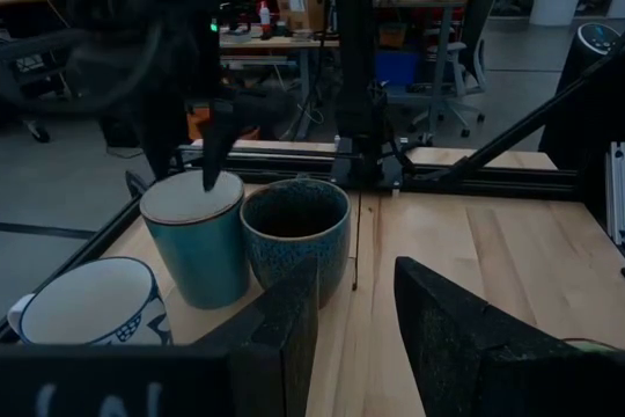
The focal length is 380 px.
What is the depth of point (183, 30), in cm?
24.4
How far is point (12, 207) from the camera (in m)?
2.242
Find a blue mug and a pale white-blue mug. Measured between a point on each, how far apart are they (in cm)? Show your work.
Blue mug: at (295, 212), depth: about 37.9 cm
Pale white-blue mug: at (97, 307), depth: about 25.2 cm
Offset across the image: about 13.9 cm
Depth offset = 37.9 - 25.2 = 12.7 cm
Distance = sqrt(offset across the image^2 + depth offset^2) = sqrt(13.9^2 + 12.7^2) = 18.8 cm
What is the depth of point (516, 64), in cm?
434.4
